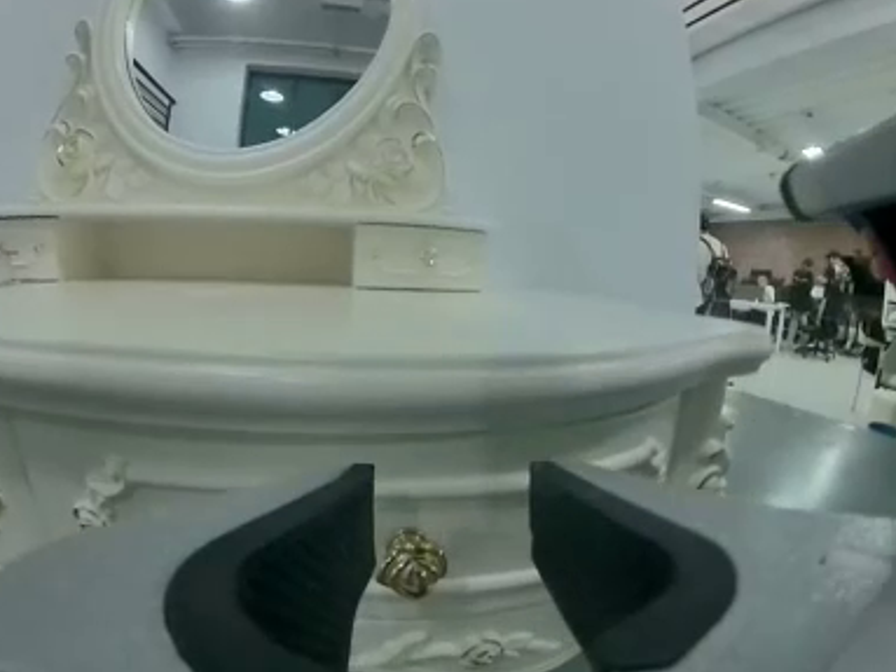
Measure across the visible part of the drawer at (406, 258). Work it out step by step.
Physical size ≈ 16.7 cm
Opposite edges: (353, 256), (484, 261)
Apparent size = √((484 - 353)² + (261 - 256)²) = 131 px
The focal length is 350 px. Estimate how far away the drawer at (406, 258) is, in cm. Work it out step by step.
Depth = focal length × physical size / apparent size = 350 × 16.7 / 131 = 44.6 cm
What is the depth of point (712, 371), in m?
0.189
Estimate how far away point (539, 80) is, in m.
0.628
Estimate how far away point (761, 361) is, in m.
0.216
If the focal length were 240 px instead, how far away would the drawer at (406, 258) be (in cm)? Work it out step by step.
Depth = focal length × physical size / apparent size = 240 × 16.7 / 131 = 30.6 cm
